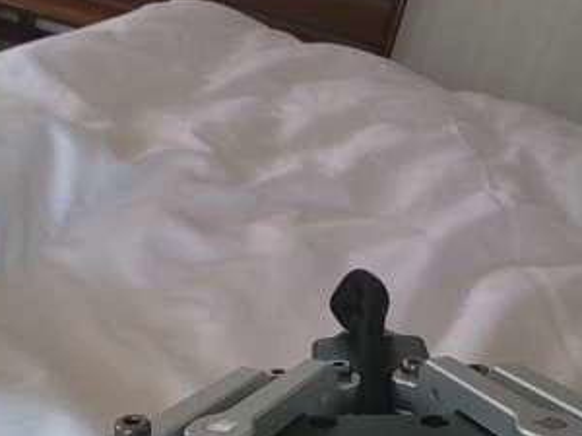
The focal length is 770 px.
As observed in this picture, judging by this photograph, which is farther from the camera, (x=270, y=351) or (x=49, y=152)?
(x=49, y=152)

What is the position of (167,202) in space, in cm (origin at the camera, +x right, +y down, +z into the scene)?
(-8.0, -1.0, 50.3)

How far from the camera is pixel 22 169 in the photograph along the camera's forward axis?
0.451 metres

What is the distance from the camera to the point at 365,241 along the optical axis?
0.530 m

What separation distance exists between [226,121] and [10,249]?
1.108 ft

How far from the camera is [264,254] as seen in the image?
19.13 inches

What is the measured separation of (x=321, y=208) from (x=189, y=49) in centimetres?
48.9

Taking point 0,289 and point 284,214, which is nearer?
point 0,289

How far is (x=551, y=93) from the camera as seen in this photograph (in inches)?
133.24

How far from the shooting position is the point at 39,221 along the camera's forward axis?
448 millimetres

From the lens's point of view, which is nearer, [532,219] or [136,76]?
[532,219]

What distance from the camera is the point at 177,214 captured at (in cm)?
49.7

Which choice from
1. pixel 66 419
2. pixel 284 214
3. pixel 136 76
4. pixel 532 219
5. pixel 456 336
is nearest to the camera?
pixel 66 419

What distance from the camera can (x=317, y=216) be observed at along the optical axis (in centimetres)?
55.3

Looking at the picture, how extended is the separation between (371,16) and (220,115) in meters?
2.225

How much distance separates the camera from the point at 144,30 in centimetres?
95.5

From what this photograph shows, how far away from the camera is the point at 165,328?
398 mm

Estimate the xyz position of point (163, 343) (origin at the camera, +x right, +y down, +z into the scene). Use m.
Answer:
(-0.062, 0.062, 0.385)

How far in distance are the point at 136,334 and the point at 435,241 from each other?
0.253 metres

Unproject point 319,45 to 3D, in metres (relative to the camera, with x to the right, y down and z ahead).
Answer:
(0.047, -0.285, 1.248)

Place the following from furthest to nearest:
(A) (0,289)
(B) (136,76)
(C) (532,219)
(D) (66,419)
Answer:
1. (B) (136,76)
2. (C) (532,219)
3. (A) (0,289)
4. (D) (66,419)

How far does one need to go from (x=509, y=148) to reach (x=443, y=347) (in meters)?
0.601

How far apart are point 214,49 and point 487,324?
702 millimetres
